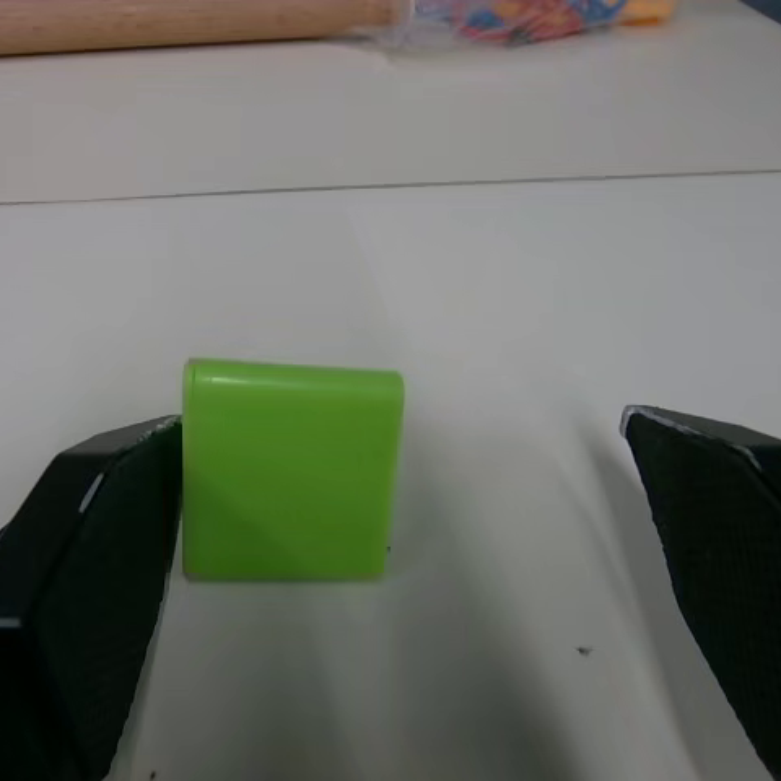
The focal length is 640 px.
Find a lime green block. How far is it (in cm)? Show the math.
Position in the image: (292, 469)
Edges: (183, 469), (394, 481)
Apparent size = sqrt((394 - 183)**2 + (481 - 469)**2) = 211 px
Actual size ~ 3.0 cm
Distance = focal length * actual size / apparent size = 640 * 3.0 / 211 = 9.1 cm
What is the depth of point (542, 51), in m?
0.27
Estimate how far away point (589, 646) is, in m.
0.09
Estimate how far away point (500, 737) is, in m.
0.09
